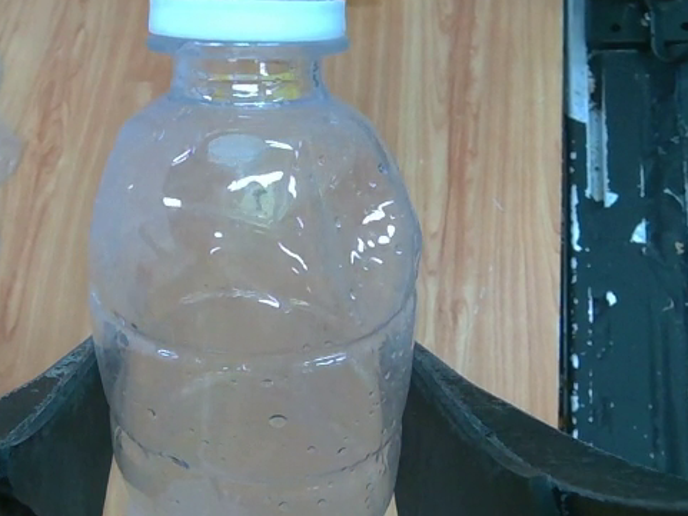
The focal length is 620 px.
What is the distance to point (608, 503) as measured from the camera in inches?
2.33

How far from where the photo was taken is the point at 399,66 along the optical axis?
1.445 feet

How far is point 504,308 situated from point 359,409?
0.29 metres

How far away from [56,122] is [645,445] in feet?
1.46

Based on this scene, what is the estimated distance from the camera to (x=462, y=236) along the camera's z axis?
397mm

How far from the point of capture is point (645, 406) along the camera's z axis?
35.7cm

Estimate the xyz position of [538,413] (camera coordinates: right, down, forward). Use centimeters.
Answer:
(10.7, 8.7, 36.1)

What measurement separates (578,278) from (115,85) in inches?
13.91

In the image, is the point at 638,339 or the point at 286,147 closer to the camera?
the point at 286,147

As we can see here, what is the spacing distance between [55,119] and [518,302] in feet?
1.18

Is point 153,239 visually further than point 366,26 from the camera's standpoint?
No

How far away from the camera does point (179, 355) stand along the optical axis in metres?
0.09

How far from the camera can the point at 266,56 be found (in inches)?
3.45

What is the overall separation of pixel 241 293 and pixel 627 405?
325 mm

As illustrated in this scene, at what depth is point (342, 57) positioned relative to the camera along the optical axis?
17.61 inches

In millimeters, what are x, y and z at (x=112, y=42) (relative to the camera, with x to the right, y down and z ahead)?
(-184, -172, 474)

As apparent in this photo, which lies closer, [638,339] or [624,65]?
[638,339]

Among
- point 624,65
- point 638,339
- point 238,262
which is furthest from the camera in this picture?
point 624,65

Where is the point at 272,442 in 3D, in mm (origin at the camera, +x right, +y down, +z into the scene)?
(-12, 29, 97)

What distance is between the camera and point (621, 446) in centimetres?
35.2

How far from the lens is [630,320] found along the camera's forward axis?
0.37 metres

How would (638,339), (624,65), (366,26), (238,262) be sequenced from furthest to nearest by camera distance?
1. (366,26)
2. (624,65)
3. (638,339)
4. (238,262)
